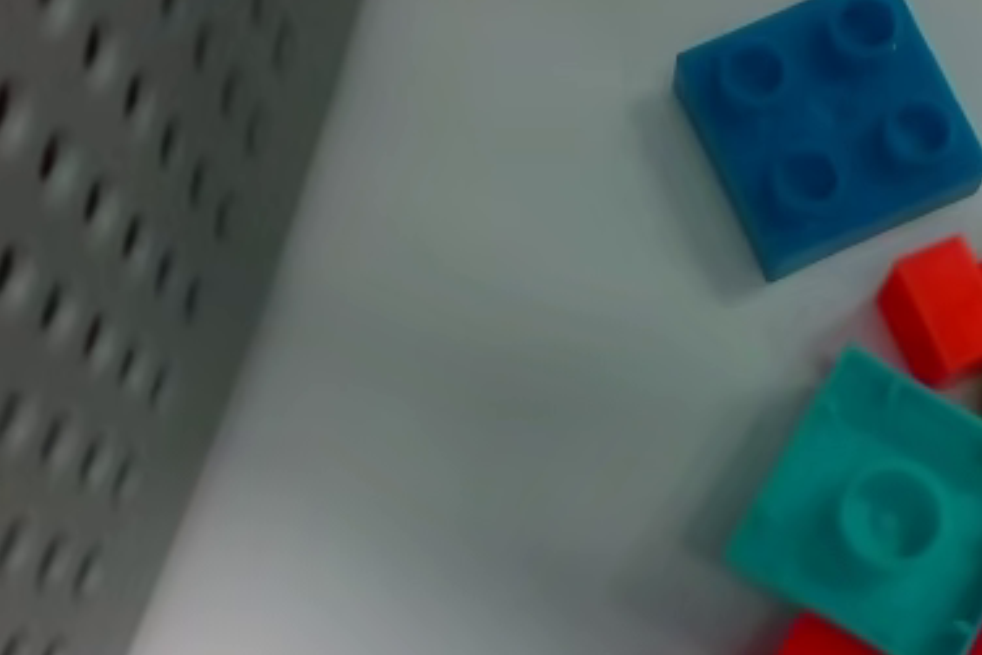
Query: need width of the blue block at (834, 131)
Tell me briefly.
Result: The width across the blue block at (834, 131) works out to 3.1 cm.
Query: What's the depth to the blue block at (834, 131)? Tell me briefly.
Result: The distance from the camera to the blue block at (834, 131) is 20.2 cm.
